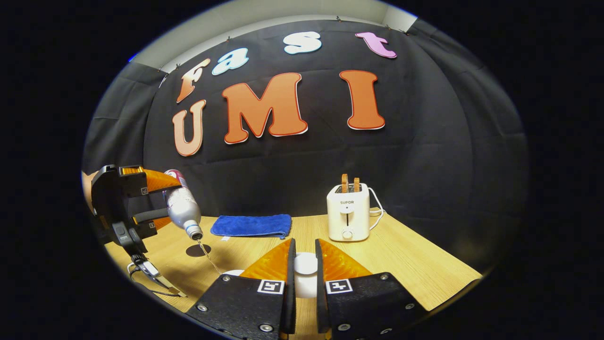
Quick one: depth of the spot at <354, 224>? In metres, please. 0.371
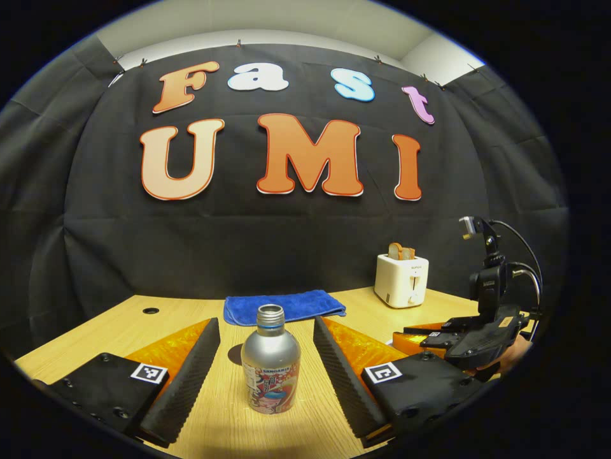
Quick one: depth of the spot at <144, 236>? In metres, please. 0.535
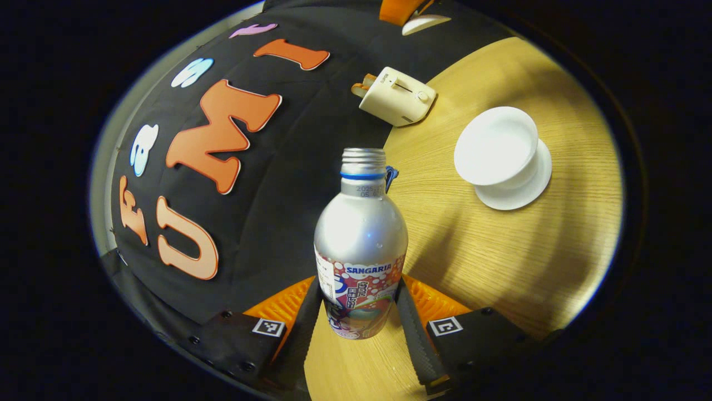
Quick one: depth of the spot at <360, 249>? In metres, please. 0.088
